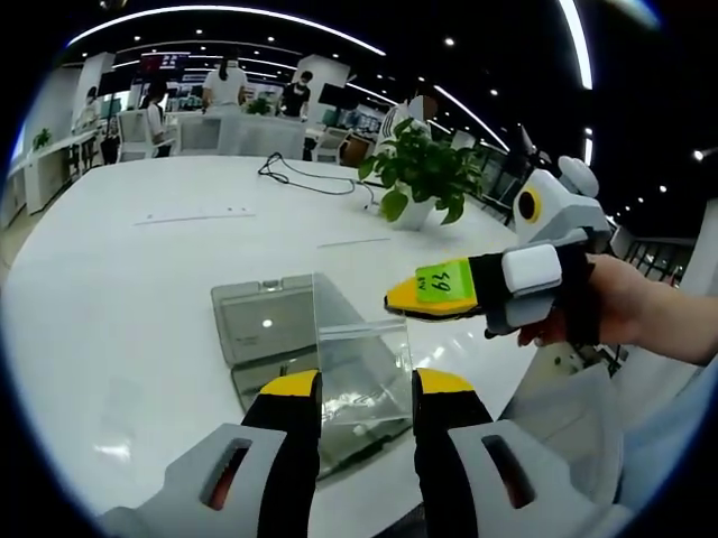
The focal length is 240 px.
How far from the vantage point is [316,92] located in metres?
3.196

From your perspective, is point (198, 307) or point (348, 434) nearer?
point (348, 434)

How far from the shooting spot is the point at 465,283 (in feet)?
0.375

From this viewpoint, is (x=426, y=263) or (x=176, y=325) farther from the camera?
(x=426, y=263)

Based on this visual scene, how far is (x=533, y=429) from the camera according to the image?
18.5 cm

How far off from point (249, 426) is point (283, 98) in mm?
4082

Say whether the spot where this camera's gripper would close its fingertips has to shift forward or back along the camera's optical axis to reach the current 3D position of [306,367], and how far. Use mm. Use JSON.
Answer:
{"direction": "forward", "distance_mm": 110}

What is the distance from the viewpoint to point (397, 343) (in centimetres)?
12.8

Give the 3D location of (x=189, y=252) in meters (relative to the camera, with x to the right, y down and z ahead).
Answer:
(-0.288, -0.024, 0.309)

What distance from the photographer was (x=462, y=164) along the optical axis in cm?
55.9

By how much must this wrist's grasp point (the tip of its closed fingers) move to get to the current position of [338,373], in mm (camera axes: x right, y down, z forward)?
(-18, 1, 6)

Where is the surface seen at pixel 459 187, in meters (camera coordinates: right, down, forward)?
(0.245, -0.207, 0.556)

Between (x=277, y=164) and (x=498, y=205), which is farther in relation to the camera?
(x=498, y=205)

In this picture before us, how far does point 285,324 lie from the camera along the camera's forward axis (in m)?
0.250

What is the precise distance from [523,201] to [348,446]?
0.268 m

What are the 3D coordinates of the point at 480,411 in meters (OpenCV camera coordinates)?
(0.041, 0.051, 0.064)

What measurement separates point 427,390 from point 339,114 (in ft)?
13.347

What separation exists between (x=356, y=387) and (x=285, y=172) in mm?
857

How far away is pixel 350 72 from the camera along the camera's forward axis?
158.23 inches

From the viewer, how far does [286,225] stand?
48.2 centimetres

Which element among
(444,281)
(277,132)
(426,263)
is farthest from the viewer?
(277,132)

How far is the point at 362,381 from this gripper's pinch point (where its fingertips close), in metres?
0.007

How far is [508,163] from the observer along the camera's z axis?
5.403 ft

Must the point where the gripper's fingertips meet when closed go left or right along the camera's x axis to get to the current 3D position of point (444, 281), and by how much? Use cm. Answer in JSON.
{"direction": "right", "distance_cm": 3.8}

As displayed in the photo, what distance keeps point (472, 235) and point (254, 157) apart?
3.333 ft

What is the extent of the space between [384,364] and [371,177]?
3.677ft

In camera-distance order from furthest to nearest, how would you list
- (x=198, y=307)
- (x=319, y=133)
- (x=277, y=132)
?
(x=319, y=133) > (x=277, y=132) > (x=198, y=307)
